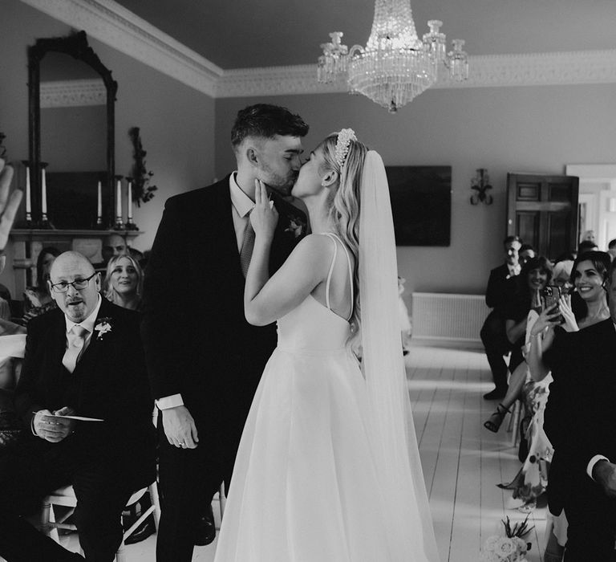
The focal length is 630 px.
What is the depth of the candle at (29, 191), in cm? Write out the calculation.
Edges: (28, 166), (28, 216)
Physical size ≈ 41.1 cm
Size in pixels = 216 - 166 = 50 px
Distance from the camera = focal length · physical size / size in pixels = 630 · 41.1 / 50 = 517.9 cm
